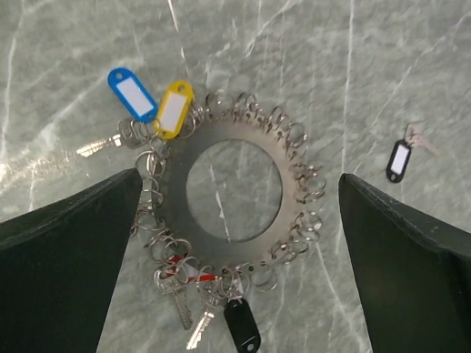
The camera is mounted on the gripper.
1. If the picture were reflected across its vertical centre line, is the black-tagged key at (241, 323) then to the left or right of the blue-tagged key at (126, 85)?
Left.
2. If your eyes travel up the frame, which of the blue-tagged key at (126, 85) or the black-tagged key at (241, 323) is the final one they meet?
The blue-tagged key.
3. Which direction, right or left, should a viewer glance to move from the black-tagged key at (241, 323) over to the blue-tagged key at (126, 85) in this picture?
Left.
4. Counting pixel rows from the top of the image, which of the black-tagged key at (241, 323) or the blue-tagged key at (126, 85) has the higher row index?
The black-tagged key.
